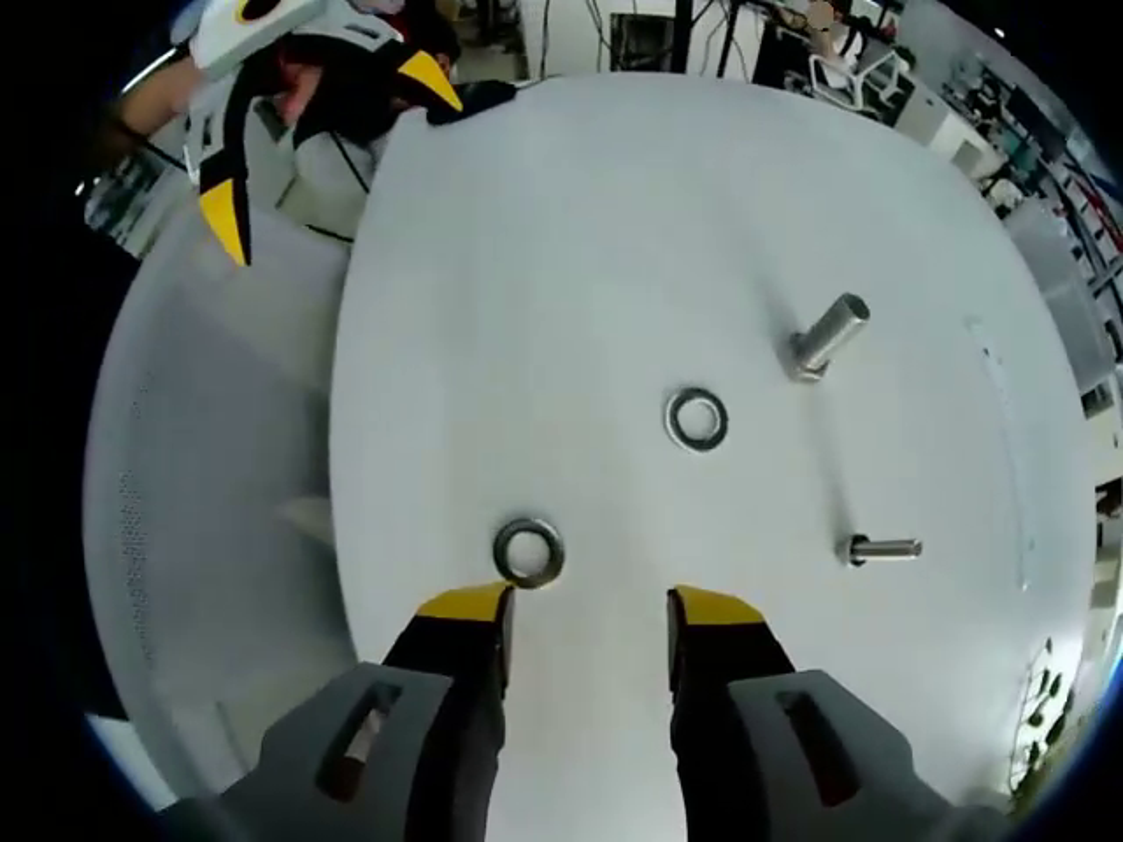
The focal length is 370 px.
width across the small washer near x=523, y=525 (mm) ... 35
